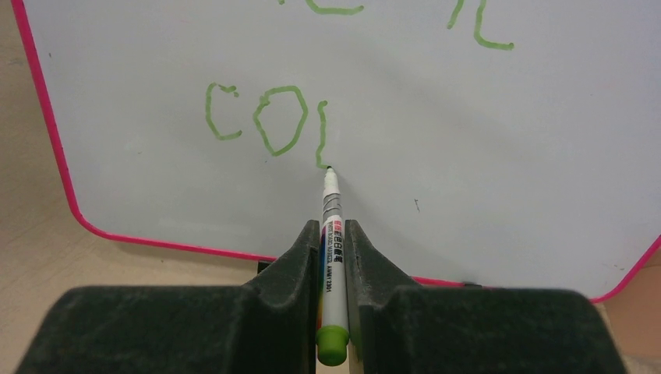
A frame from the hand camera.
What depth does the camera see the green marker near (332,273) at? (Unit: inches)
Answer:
4.3
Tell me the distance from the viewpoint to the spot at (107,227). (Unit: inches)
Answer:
9.5
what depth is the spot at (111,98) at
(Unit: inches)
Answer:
7.7
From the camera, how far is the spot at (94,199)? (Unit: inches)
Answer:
9.0
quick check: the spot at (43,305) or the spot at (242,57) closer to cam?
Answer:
spot at (242,57)
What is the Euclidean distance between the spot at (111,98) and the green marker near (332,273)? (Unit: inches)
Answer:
7.0
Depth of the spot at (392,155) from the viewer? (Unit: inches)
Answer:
8.4
